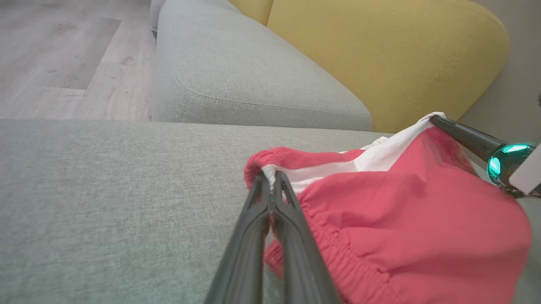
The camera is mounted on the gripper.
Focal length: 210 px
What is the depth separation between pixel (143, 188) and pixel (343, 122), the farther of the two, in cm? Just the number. 39.8
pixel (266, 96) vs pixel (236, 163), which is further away pixel (266, 96)
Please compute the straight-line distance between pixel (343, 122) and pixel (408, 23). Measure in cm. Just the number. 34.9
